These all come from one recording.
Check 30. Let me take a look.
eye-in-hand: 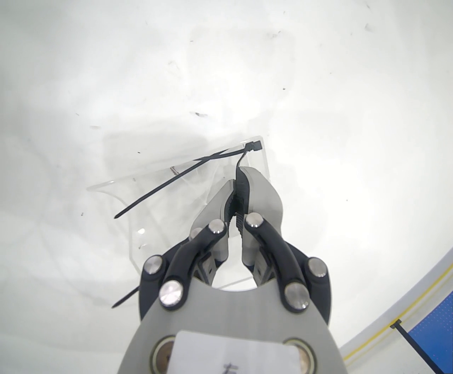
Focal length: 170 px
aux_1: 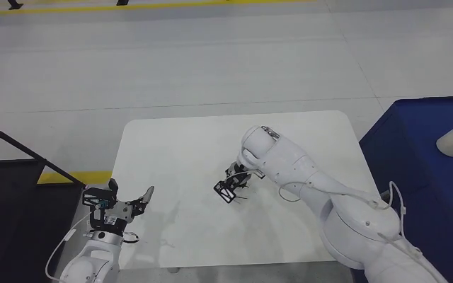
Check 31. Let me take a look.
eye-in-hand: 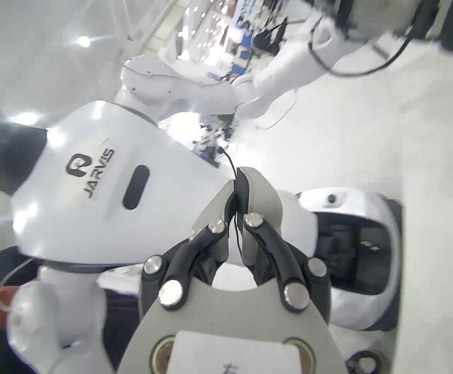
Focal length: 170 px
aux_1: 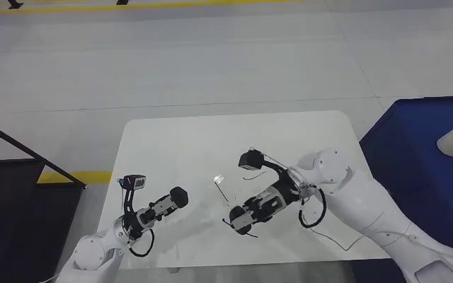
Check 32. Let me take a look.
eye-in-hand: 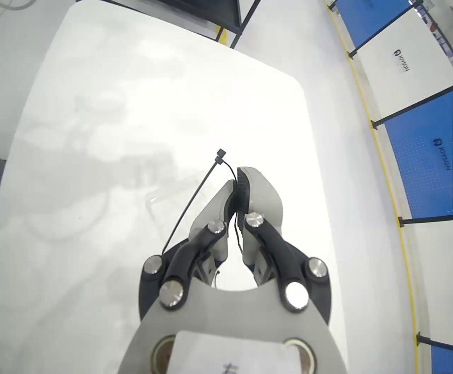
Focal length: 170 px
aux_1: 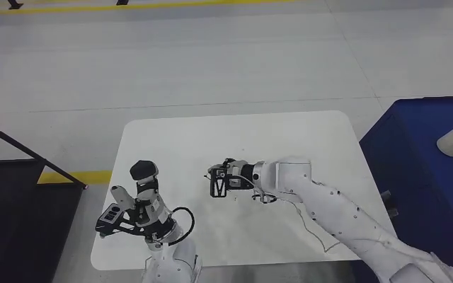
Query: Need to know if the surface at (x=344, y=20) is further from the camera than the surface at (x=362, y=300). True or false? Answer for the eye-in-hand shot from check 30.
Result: False
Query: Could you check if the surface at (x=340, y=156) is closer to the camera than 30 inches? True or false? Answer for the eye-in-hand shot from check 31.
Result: False
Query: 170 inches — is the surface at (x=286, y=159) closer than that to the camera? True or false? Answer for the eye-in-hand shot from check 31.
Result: True
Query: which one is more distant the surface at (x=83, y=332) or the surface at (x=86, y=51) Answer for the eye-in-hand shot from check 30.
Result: My answer is the surface at (x=83, y=332).
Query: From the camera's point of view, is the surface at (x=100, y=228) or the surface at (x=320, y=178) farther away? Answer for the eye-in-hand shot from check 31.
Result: The farther one is the surface at (x=320, y=178).
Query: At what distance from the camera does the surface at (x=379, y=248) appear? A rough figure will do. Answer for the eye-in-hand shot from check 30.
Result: Around 8 inches.
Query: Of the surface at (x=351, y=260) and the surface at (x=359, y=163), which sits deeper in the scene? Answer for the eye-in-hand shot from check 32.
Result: The surface at (x=359, y=163) is deeper.
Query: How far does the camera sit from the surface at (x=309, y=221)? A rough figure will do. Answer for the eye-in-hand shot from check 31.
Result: I'd estimate 18 inches.
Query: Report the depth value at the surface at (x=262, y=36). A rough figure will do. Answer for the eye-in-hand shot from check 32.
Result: Around 73 inches.
